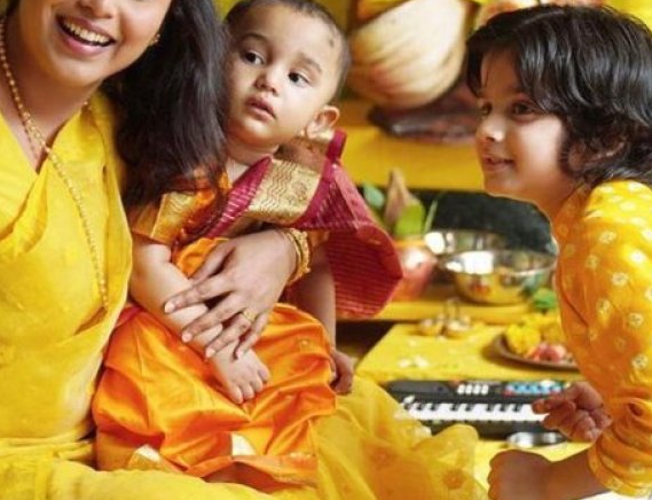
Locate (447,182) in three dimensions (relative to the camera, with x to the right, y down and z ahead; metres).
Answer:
(0.31, -0.17, 3.24)

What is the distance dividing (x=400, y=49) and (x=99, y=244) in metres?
1.69

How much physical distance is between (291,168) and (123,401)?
1.27 ft

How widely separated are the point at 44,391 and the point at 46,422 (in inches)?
1.8

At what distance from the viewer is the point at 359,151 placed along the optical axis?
10.7 ft

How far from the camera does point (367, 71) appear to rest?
311cm

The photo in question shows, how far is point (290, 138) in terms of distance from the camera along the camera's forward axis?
1720 mm

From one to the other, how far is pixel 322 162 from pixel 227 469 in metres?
0.45

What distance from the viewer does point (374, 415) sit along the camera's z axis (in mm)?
1848

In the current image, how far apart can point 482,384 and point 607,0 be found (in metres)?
1.02

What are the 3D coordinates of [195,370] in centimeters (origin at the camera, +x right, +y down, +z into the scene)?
(-16, 15, 157)

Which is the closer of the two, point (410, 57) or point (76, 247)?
point (76, 247)

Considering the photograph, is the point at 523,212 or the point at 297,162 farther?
the point at 523,212

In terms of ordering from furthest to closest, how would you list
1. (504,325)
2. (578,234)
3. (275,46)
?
(504,325) > (275,46) > (578,234)

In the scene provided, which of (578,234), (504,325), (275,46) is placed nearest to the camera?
(578,234)

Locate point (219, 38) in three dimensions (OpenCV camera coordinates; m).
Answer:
(-0.13, -0.26, 1.58)

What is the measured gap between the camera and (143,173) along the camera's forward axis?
5.22 ft

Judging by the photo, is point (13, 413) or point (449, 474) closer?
point (13, 413)

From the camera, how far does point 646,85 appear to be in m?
1.44

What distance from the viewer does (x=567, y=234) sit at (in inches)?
55.7

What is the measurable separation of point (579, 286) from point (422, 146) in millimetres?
1899

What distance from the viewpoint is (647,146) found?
1445mm

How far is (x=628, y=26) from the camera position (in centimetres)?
148
